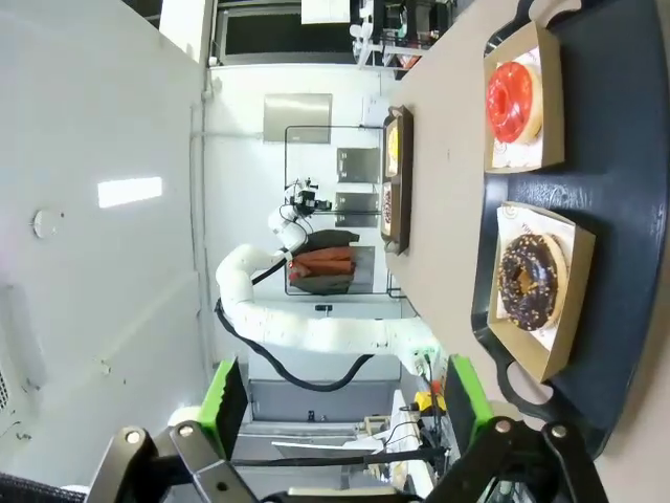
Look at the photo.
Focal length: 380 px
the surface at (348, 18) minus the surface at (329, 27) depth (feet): -4.5
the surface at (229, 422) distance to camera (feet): 0.4
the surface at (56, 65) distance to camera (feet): 5.2
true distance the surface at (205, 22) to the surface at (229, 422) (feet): 16.2
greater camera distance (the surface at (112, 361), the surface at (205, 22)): surface at (205, 22)
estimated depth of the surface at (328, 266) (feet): 14.7
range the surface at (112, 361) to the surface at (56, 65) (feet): 6.9
